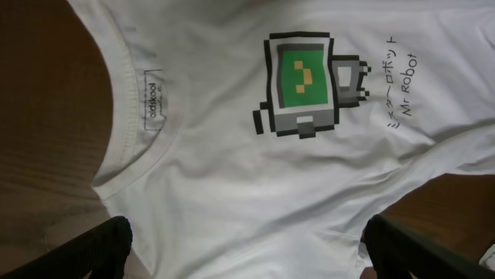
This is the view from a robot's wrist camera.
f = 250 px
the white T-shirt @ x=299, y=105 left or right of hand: Right
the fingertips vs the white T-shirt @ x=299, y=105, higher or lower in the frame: Lower
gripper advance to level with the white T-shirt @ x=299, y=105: 0.198 meters
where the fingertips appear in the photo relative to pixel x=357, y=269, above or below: Above
